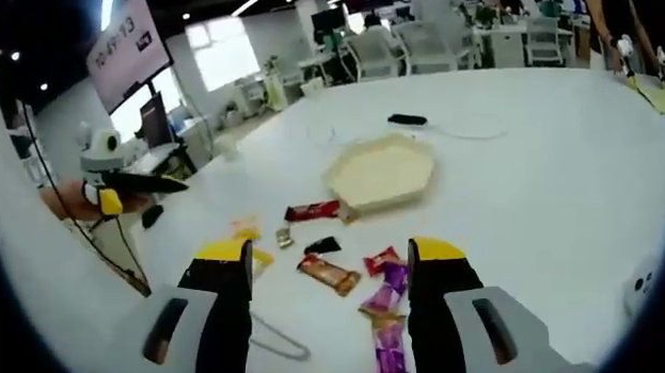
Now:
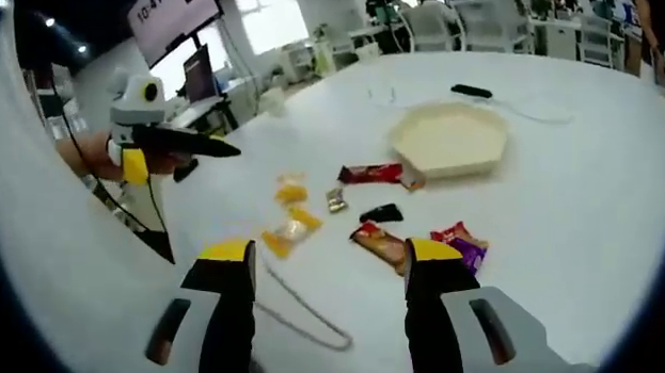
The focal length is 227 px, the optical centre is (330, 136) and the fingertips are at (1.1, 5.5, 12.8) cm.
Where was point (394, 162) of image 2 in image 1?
[332, 199]
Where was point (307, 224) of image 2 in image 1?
[262, 260]
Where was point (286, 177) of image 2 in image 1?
[240, 221]
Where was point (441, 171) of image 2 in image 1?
[370, 204]
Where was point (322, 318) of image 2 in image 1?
[280, 333]
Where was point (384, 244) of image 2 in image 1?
[326, 271]
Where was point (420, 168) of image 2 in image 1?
[351, 205]
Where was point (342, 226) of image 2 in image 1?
[290, 259]
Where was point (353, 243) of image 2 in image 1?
[300, 272]
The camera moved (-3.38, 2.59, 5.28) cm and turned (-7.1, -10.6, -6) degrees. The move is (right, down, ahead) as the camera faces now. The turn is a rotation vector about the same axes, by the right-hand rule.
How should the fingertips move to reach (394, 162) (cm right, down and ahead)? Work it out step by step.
Same point in image 1: (332, 199)
Lens distortion: too large to triangulate
Depth ≈ 35.6 cm
Right of the camera ≈ 10.4 cm
Down from the camera ≈ 4.2 cm
From the fingertips = (right, down, depth) - fingertips = (10.4, 4.2, 35.6) - (1.1, 5.5, 12.8) = (9.3, -1.3, 22.8) cm
Between the fingers? no
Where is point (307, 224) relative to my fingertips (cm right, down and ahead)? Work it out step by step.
Same point in image 1: (262, 260)
Lens distortion: too large to triangulate
Depth ≈ 28.4 cm
Right of the camera ≈ -3.0 cm
Down from the camera ≈ 11.6 cm
From the fingertips = (right, down, depth) - fingertips = (-3.0, 11.6, 28.4) - (1.1, 5.5, 12.8) = (-4.1, 6.1, 15.6) cm
Between the fingers? no
